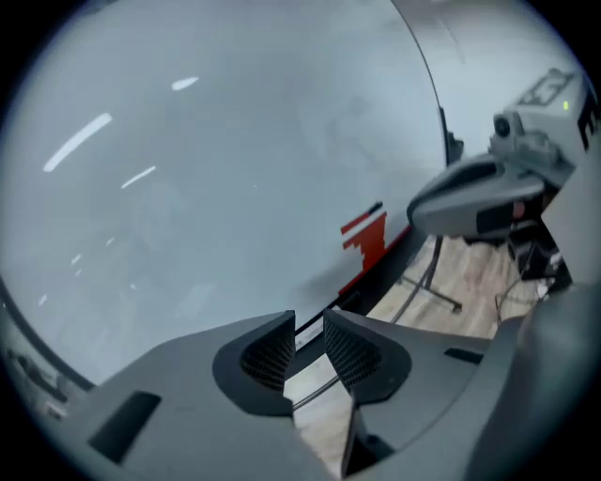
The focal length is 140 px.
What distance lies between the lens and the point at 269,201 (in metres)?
0.115

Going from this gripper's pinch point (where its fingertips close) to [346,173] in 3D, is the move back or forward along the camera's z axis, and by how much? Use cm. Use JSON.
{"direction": "forward", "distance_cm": 3.7}

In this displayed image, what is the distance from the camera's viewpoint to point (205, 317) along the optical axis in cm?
11.1

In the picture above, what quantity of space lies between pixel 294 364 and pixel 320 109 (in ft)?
0.980

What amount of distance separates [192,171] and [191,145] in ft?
0.062

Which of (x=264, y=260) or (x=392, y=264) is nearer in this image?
(x=264, y=260)

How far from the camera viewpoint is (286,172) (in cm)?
11.4

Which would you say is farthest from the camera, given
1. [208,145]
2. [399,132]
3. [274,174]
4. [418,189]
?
[418,189]

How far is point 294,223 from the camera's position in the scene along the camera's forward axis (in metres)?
0.133

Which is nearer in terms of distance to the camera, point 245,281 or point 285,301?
point 245,281

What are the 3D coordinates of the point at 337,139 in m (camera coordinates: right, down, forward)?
(0.035, -0.105, 0.129)

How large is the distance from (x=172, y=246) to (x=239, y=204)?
6.2cm

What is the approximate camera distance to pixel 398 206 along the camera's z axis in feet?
0.755

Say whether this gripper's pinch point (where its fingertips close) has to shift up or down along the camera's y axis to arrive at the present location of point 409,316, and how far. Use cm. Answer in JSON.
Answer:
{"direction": "down", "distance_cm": 48.4}

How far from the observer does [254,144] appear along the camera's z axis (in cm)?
9.4

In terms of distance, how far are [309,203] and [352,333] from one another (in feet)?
0.369

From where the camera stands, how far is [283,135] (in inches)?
4.02

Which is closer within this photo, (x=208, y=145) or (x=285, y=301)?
(x=208, y=145)

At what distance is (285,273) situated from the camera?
14.4 cm

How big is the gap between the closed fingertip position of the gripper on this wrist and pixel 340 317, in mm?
25

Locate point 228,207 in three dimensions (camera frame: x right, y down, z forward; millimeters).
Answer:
(-57, -25, 99)

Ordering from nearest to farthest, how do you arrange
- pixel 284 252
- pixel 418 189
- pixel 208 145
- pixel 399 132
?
pixel 208 145 → pixel 284 252 → pixel 399 132 → pixel 418 189

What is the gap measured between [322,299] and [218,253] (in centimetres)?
14.5

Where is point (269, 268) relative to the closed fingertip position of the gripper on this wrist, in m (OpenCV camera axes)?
(-0.041, -0.026, 0.023)

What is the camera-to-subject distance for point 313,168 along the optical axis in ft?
0.411

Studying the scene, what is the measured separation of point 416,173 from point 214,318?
423 mm

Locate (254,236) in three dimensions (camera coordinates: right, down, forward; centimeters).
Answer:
(-4.2, -0.3, 11.6)
